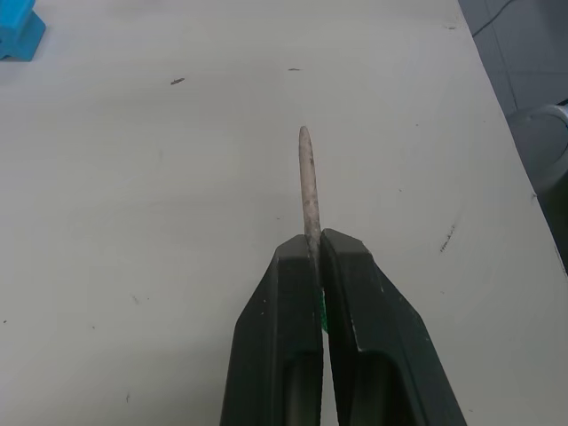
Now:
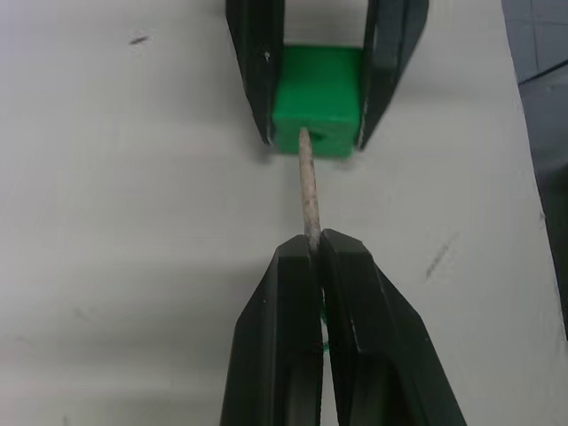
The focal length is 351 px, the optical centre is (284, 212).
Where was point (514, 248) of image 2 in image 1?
[514, 226]
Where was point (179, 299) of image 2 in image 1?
[224, 284]
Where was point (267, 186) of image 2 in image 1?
[294, 188]
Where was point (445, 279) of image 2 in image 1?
[457, 254]
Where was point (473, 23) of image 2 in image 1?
[452, 54]
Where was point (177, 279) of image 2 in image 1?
[221, 267]
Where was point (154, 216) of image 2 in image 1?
[198, 217]
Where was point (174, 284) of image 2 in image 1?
[219, 272]
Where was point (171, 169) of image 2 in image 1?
[211, 178]
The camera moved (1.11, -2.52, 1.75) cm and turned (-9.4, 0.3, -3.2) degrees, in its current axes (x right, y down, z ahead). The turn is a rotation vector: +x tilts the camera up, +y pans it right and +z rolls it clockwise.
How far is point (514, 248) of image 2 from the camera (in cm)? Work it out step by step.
Same point in image 1: (514, 226)
Lens distortion: small
Corrected for the turn = (514, 226) rotated by (9.4, -0.3, 3.2) degrees = (513, 181)
Parallax in y = 181 - 248 = -67 px
Pixels from centre = 181 - 212 = -31 px
Depth = (focal length × move down - pixels from centre × move ahead) / parallax = (351 × (-2.52) - (-31) × 1.75) / (-67) = (-884.52 - (-54.25)) / (-67) = -830.27 / (-67) = 12.4 cm
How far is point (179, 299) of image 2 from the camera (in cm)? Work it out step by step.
Same point in image 1: (224, 284)
Lens distortion: small
Corrected for the turn = (224, 284) rotated by (9.4, -0.3, 3.2) degrees = (221, 222)
Parallax in y = 222 - 299 = -77 px
Pixels from centre = 222 - 212 = 10 px
Depth = (focal length × move down - pixels from centre × move ahead) / parallax = (351 × (-2.52) - 10 × 1.75) / (-77) = (-884.52 - 17.5) / (-77) = -902.02 / (-77) = 11.7 cm
